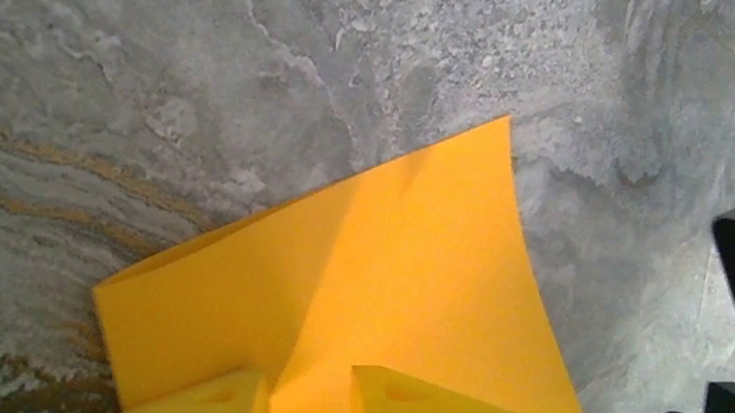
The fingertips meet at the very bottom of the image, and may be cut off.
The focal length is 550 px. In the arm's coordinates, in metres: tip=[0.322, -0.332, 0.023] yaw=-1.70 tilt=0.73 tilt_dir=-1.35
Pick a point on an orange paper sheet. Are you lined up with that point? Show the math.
Orange paper sheet: at (395, 269)
Going straight down, the gripper lands at: (287, 384)
Gap right in the picture ≈ 0.027 m
Gap up in the picture ≈ 0.015 m
Picture right, in the arm's axes = (cos(yaw), sin(yaw)) = (cos(-1.70), sin(-1.70)) = (-0.129, -0.992)
Picture up, in the arm's axes = (-sin(yaw), cos(yaw)) = (0.992, -0.129)
Move = gap right * picture right + gap up * picture up = 0.027 * (-0.129, -0.992) + 0.015 * (0.992, -0.129) = (0.011, -0.029) m
Target = tip + move = (0.322, -0.332) + (0.011, -0.029) = (0.333, -0.361) m
Length of the move = sqrt(0.011^2 + (-0.029)^2) = 0.031 m
Lined up (within 0.02 m)? 0.031 >= 0.02, so no
